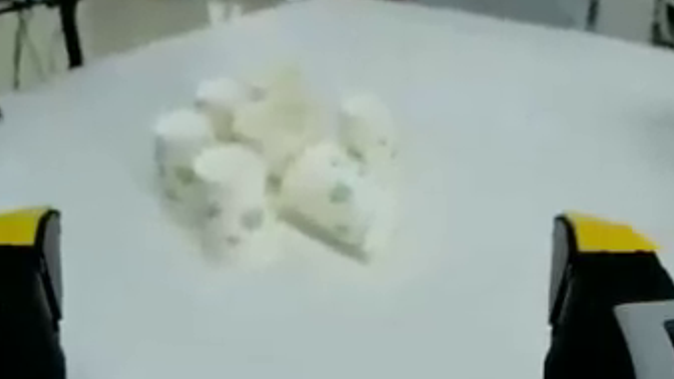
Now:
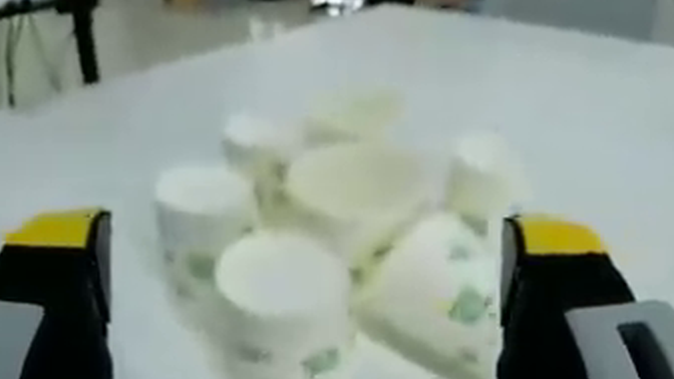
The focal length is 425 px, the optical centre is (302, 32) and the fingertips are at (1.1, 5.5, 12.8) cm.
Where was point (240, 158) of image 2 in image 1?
[213, 126]
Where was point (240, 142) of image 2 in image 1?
[212, 113]
